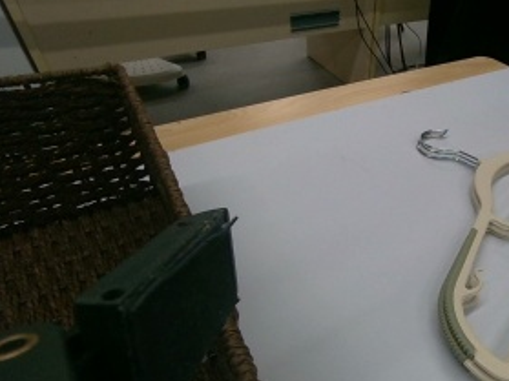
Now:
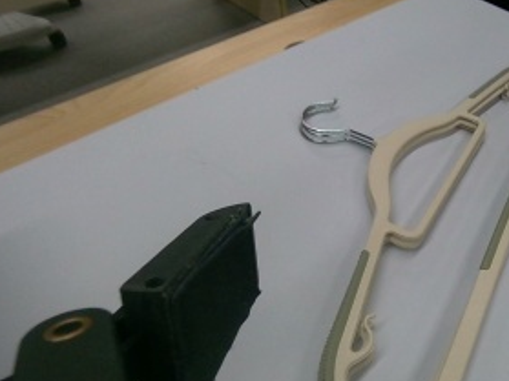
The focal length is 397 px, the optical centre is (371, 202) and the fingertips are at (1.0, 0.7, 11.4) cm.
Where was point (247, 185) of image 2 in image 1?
[377, 177]
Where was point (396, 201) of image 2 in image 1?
[496, 203]
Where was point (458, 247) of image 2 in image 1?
out of view
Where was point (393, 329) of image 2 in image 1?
[493, 288]
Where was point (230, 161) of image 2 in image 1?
[364, 160]
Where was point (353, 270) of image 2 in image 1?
[464, 240]
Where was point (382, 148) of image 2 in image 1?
[485, 165]
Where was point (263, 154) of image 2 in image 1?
[389, 158]
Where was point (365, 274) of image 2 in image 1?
[475, 242]
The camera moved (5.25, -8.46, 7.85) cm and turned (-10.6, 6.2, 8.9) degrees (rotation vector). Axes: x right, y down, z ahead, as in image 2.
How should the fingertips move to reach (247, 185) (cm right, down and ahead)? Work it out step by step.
Same point in image 1: (377, 177)
Lens distortion: small
Without the rotation = (377, 177) rotated by (10.6, -6.2, -8.9) degrees = (324, 104)
Parallax in y = 104 - 185 = -81 px
Pixels from centre = 104 - 202 = -98 px
Depth = (focal length · move down - pixels from centre · move ahead) / parallax = (397 · (-8.46) - (-98) · 7.85) / (-81) = (-3358.62 - (-769.3)) / (-81) = -2589.32 / (-81) = 32.0 cm
Right of the camera = (x - centre x) · depth / focal length = (247 - 371) · 32.0 / 397 = -10.0 cm
Down from the camera = (y - centre y) · depth / focal length = (185 - 202) · 32.0 / 397 = -1.4 cm
Offset = (right, down, depth) - fingertips = (-10.0, -1.4, 32.0) - (1.0, 0.7, 11.4) = (-11.0, -2.1, 20.6) cm
Would closing now pinch that exact spot? no
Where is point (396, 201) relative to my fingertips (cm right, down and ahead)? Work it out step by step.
Same point in image 1: (496, 203)
Lens distortion: small
Without the rotation = (496, 203) rotated by (10.6, -6.2, -8.9) degrees = (445, 114)
Parallax in y = 114 - 201 = -87 px
Pixels from centre = 114 - 202 = -88 px
Depth = (focal length · move down - pixels from centre · move ahead) / parallax = (397 · (-8.46) - (-88) · 7.85) / (-87) = (-3358.62 - (-690.8)) / (-87) = -2667.82 / (-87) = 30.7 cm
Right of the camera = (x - centre x) · depth / focal length = (396 - 371) · 30.7 / 397 = 1.9 cm
Down from the camera = (y - centre y) · depth / focal length = (201 - 202) · 30.7 / 397 = -0.1 cm
Offset = (right, down, depth) - fingertips = (1.9, -0.1, 30.7) - (1.0, 0.7, 11.4) = (0.9, -0.8, 19.3) cm
Would closing now pinch that exact spot? no
